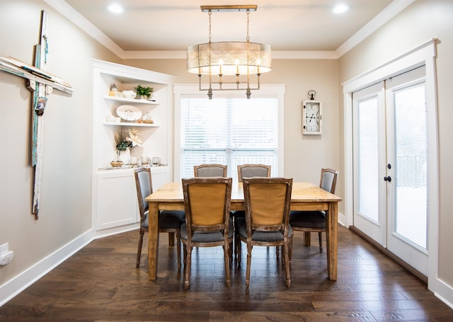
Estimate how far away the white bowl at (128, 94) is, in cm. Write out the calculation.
Opposite edges: (122, 94), (136, 94)
Physical size ≈ 20.7 cm
Size in the image = 136 − 122 = 14 px
Focal length ≈ 260 px
Distance = focal length × physical size / size in the image = 260 × 20.7 / 14 = 384.4 cm
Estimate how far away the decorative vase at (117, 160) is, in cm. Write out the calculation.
Opposite edges: (117, 150), (117, 168)
Physical size ≈ 25.2 cm
Size in the image = 168 − 150 = 18 px
Distance = focal length × physical size / size in the image = 260 × 25.2 / 18 = 364.0 cm
